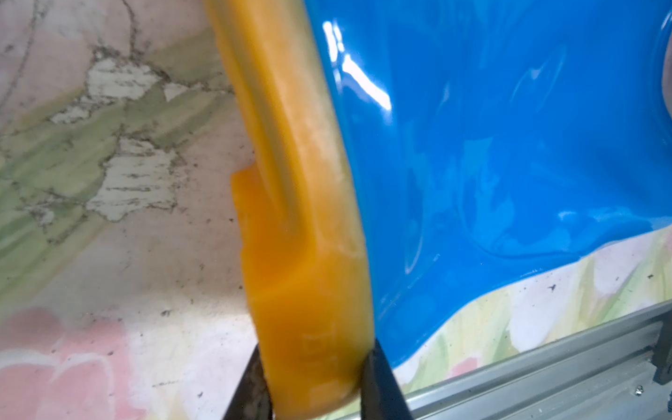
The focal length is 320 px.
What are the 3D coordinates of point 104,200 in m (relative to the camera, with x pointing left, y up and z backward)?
(0.076, 0.003, -0.099)

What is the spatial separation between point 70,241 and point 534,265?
23.3cm

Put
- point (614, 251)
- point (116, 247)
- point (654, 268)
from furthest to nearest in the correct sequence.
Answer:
point (654, 268), point (614, 251), point (116, 247)

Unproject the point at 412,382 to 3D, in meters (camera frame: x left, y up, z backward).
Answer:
(-0.044, -0.093, -0.197)

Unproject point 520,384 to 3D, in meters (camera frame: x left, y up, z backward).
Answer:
(-0.130, -0.114, -0.245)

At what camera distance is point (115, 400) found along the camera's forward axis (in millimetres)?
123

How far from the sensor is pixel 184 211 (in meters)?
0.111

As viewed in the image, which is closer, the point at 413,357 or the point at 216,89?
the point at 216,89

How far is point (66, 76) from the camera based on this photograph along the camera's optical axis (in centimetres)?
8.5

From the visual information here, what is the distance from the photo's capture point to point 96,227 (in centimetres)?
10.1

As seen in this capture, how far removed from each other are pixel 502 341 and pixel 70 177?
0.246 meters

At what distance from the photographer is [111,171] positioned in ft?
0.319

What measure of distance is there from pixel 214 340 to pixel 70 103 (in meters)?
0.096

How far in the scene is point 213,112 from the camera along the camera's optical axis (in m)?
0.104

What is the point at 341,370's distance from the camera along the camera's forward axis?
7.7 centimetres

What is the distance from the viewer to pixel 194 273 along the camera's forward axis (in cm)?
12.0

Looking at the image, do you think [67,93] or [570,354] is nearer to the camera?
[67,93]

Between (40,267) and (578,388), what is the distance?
0.363m

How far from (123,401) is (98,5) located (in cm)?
13.2

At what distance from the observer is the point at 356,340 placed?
7.9 cm

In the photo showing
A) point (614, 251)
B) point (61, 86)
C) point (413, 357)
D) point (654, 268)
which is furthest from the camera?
point (654, 268)

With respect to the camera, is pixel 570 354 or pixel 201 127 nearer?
pixel 201 127

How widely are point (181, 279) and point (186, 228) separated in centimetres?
1.9
